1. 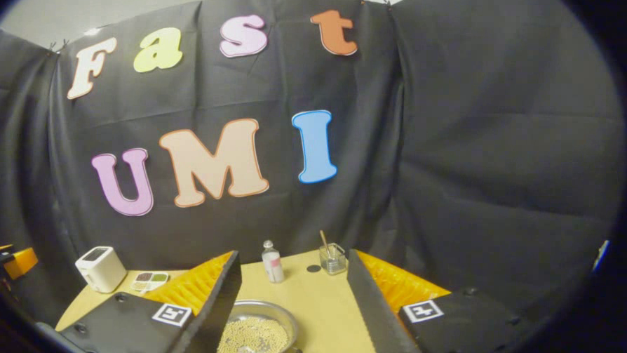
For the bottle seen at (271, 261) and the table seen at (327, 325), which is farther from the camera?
bottle
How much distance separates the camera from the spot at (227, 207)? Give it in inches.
31.4
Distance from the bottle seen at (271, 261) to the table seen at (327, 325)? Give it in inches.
12.6
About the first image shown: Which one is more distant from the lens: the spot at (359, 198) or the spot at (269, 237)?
spot at (359, 198)
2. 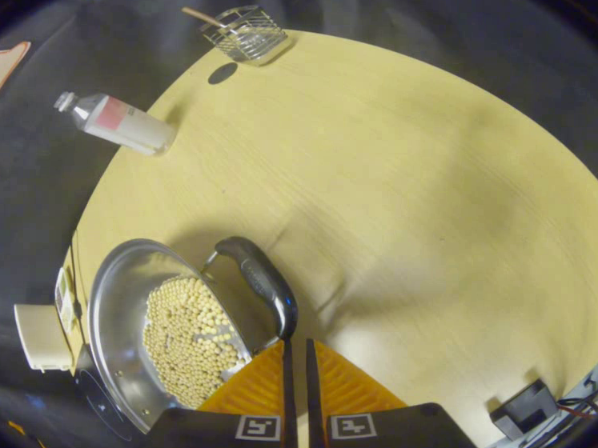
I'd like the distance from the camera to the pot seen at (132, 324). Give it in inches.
9.7
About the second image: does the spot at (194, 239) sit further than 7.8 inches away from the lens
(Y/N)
Y
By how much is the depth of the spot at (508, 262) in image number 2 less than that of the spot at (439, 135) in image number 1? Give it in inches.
29.0
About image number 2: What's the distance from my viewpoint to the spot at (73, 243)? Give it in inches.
16.9
